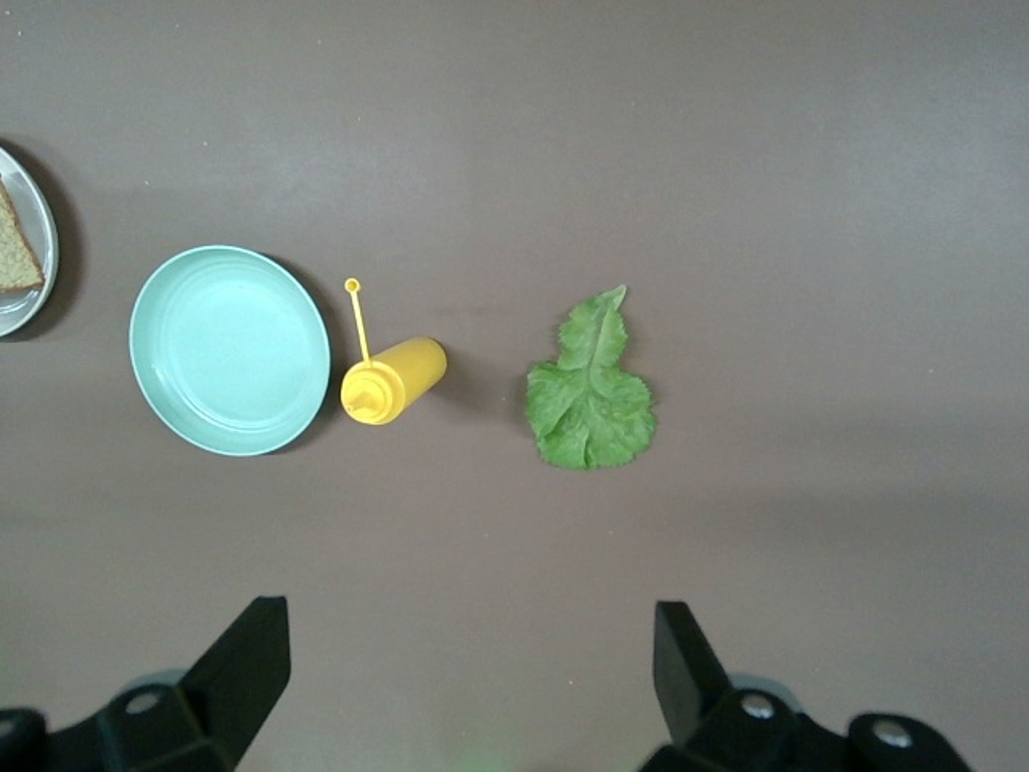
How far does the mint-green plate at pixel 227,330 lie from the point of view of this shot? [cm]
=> 59.5 centimetres.
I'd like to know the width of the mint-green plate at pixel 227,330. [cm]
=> 19.5 centimetres.
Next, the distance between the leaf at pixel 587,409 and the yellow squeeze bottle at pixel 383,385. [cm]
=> 20.5 centimetres.
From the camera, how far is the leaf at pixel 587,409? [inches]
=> 22.3 inches.
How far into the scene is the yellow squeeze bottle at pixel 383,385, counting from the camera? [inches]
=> 17.2 inches.
